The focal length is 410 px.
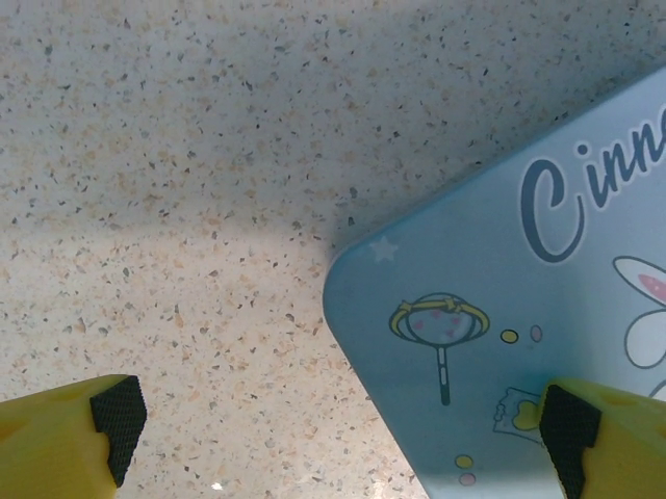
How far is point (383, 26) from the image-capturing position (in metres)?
0.166

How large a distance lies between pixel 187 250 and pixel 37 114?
0.274 ft

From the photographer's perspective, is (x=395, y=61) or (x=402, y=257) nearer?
(x=402, y=257)

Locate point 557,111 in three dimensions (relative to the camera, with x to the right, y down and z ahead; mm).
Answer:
(94, -57, 167)

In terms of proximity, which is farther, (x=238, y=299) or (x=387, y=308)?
(x=238, y=299)

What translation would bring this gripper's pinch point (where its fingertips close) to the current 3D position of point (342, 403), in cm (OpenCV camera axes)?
(0.3, 3.0, 7.4)

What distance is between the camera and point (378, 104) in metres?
0.167

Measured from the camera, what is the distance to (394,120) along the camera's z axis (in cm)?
16.7

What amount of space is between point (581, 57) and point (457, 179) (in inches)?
2.88

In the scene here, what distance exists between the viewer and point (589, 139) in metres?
0.107

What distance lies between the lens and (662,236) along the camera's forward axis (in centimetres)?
10.8

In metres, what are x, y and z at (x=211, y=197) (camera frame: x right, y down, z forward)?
(-0.050, -0.021, 0.166)

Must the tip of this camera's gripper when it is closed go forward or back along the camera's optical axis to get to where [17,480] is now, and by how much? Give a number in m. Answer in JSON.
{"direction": "back", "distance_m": 0.033}

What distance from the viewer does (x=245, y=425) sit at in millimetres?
167

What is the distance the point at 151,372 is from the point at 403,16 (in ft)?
0.593

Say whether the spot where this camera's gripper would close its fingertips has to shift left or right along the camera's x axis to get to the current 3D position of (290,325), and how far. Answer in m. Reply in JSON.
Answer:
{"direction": "left", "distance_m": 0.019}

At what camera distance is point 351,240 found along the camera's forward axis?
0.546ft

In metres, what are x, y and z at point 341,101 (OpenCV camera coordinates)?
(0.004, -0.061, 0.166)

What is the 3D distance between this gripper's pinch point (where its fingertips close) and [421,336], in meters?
0.031

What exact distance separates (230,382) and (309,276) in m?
0.055

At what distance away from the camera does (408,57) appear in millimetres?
167

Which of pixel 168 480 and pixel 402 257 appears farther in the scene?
pixel 168 480

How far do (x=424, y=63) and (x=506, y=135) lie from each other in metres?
0.045

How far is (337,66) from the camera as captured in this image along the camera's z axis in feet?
0.546

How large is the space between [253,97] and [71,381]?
14.0 centimetres
